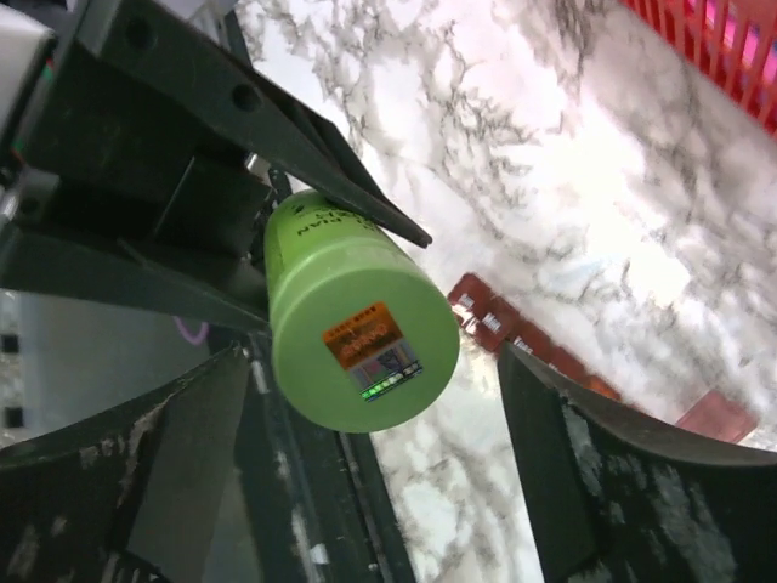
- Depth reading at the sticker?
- The camera's distance to the sticker comes out to 12.3 centimetres.
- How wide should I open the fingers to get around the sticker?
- For the sticker, the width is 1.8 centimetres.
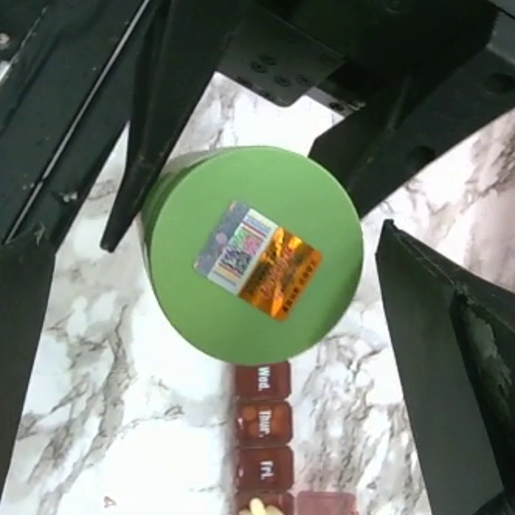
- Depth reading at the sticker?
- The camera's distance to the sticker comes out to 13.6 centimetres.
